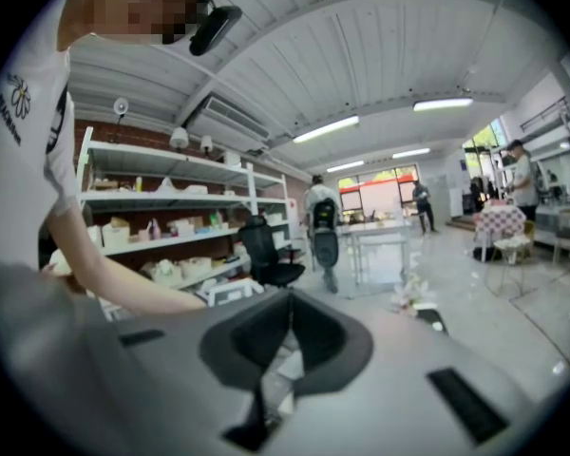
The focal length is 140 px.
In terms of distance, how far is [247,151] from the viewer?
2.81m

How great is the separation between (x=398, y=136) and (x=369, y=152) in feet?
3.14

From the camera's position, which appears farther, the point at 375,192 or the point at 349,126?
the point at 375,192

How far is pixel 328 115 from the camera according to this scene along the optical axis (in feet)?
7.16

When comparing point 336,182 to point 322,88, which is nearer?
point 322,88

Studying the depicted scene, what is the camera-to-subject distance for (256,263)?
54.65 inches

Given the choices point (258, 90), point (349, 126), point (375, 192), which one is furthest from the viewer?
point (375, 192)

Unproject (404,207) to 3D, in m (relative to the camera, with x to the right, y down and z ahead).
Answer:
(4.833, -0.782, 4.698)

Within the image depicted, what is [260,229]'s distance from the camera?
6.000 feet

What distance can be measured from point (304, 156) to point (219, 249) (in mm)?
3504

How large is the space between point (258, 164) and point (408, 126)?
12.578ft

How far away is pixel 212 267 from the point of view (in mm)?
1494

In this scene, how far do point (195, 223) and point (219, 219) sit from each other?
0.36 m

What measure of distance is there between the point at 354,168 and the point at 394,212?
2.49 metres

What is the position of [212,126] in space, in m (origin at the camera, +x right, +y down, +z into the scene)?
(-1.110, -1.502, 1.732)

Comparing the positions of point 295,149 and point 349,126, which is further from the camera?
point 295,149

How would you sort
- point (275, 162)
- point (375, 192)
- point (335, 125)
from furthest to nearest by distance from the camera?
point (375, 192) > point (275, 162) > point (335, 125)

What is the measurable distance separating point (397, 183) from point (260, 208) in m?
5.55

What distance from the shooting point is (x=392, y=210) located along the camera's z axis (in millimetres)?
4971

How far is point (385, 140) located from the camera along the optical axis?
9.853 feet

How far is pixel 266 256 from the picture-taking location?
1.77m

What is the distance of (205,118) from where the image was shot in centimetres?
150.8

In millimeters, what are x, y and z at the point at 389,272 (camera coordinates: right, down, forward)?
(1725, 753, 1985)
